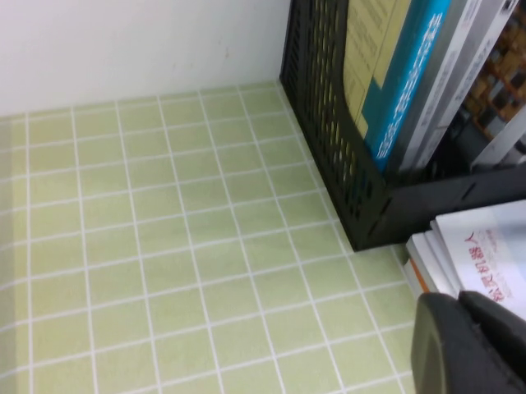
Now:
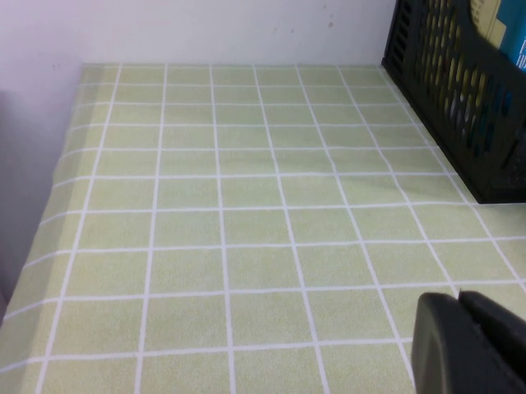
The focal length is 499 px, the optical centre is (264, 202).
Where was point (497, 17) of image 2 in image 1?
[362, 113]
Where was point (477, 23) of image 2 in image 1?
[348, 104]
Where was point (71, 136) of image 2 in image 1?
out of view
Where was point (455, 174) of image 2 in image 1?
[337, 220]
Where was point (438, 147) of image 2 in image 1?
[325, 189]
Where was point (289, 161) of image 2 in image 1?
[200, 227]
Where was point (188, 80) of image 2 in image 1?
[97, 130]
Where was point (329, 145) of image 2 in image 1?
[233, 202]
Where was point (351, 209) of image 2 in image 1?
[253, 277]
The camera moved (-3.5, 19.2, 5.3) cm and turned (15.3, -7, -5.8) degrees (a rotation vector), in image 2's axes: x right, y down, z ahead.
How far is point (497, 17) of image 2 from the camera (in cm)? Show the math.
Match in image 1: (362, 113)
Lens distortion: small
Without the rotation = (362, 113) rotated by (-15.3, 7, 5.8) degrees = (428, 260)
Disparity in y = 260 - 17 = 243 px
Pixels from centre = 260 - 202 = 58 px
Depth = (focal length · move down - pixels from centre · move ahead) / disparity = (499 · 19.2 - 58 · 5.3) / 243 = (9580.8 - 307.4) / 243 = 9273.4 / 243 = 38.2 cm
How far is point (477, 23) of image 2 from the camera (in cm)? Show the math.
Match in image 1: (348, 104)
Lens distortion: small
Without the rotation = (348, 104) rotated by (-15.3, 7, 5.8) degrees = (414, 250)
Disparity in y = 250 - 23 = 227 px
Pixels from centre = 250 - 202 = 48 px
Depth = (focal length · move down - pixels from centre · move ahead) / disparity = (499 · 19.2 - 48 · 5.3) / 227 = (9580.8 - 254.4) / 227 = 9326.4 / 227 = 41.1 cm
